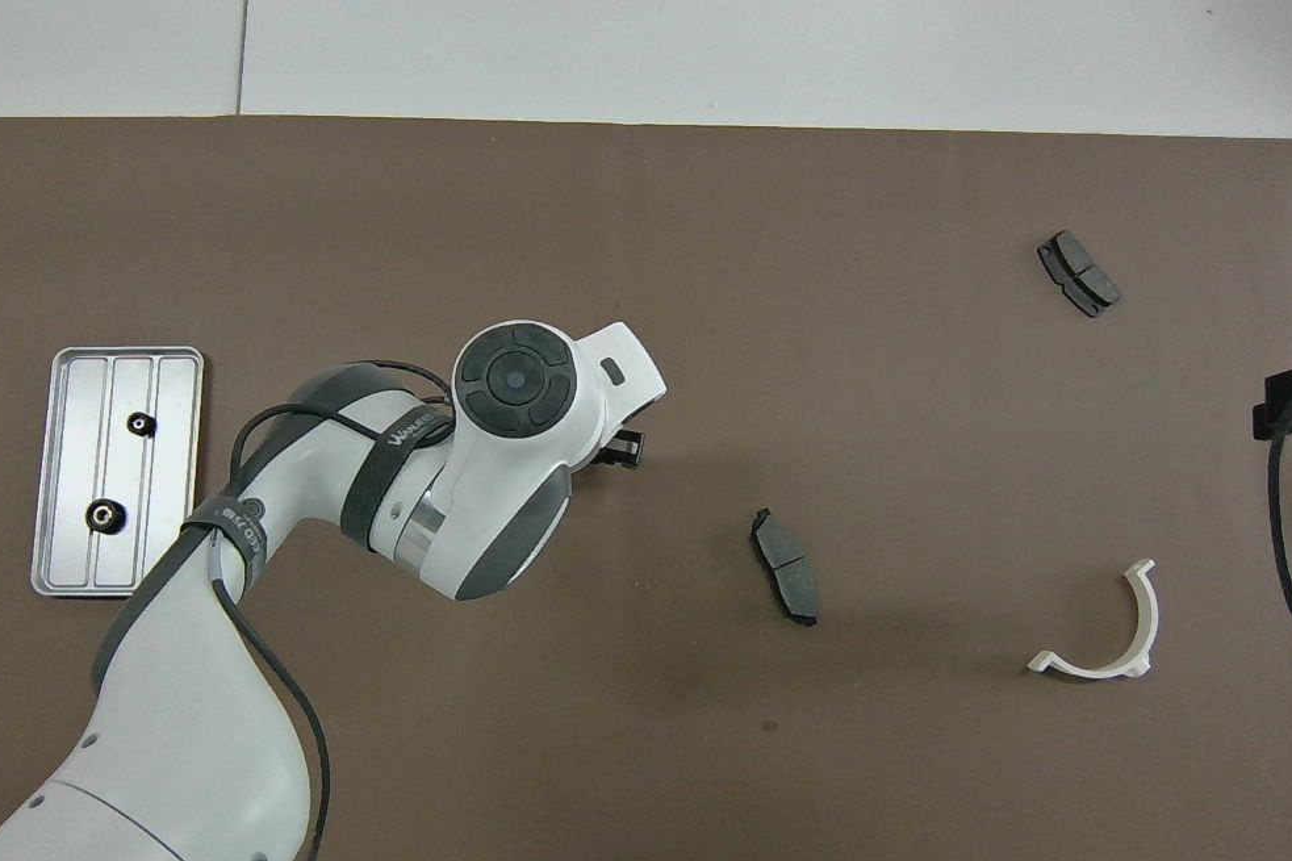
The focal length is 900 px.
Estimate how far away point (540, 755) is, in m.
0.848
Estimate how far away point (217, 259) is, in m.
0.900
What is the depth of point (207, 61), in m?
0.939
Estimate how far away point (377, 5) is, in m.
0.946
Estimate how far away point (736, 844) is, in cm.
83.4
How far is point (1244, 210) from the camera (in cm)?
92.6
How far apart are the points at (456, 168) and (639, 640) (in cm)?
51.2
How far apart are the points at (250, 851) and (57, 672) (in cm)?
57.6
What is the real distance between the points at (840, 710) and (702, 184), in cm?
54.1
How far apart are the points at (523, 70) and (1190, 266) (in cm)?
71.1
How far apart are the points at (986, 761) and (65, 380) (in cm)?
96.3
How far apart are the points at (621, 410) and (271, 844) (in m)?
0.369
